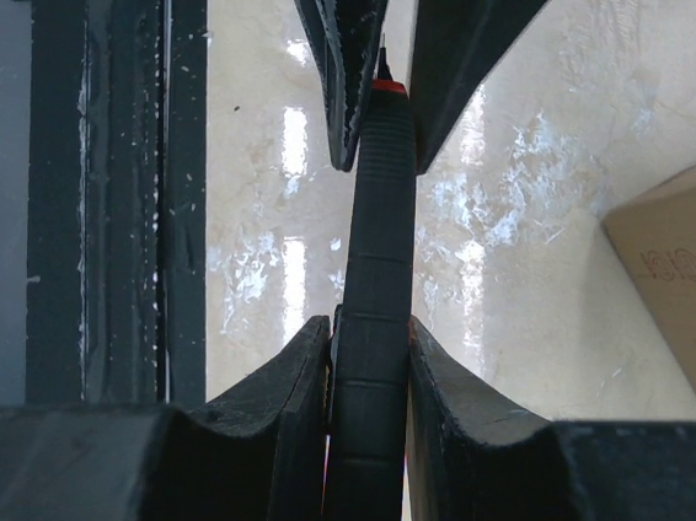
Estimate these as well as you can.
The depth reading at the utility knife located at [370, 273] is 11.9 centimetres.
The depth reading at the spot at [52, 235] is 41.1 centimetres.
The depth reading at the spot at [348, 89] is 12.9 centimetres.
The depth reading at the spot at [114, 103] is 41.1 centimetres.
